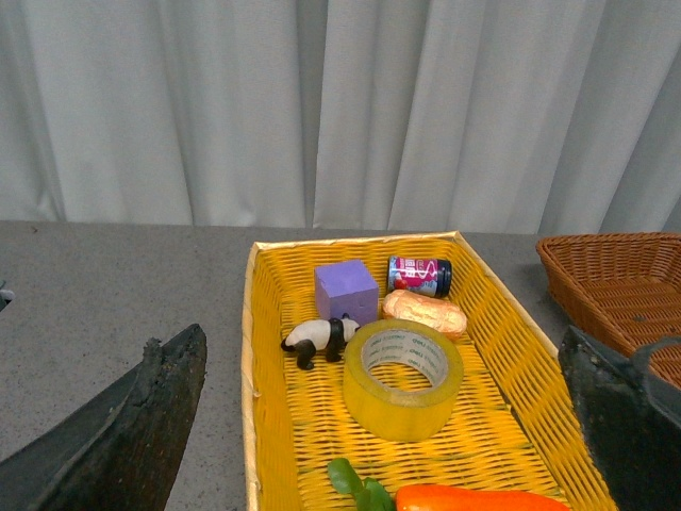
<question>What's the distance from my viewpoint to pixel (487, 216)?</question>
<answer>28.3 in</answer>
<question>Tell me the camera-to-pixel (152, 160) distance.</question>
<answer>24.6 in</answer>
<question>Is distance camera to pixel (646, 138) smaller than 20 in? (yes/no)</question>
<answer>No</answer>
